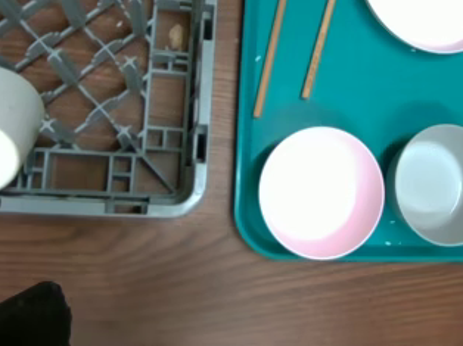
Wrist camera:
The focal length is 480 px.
Which side of the image should the teal tray at pixel (394, 89) move toward to become horizontally centred? Answer: left
In the picture, would the teal tray at pixel (394, 89) be moved right or left to get to the pink bowl at pixel (322, 175)? Answer: left
Is the pink bowl at pixel (322, 175) more than 3in in width? Answer: yes
To be placed on the teal tray at pixel (394, 89), does the pink bowl at pixel (322, 175) have to go down or up in the frame? Answer: up
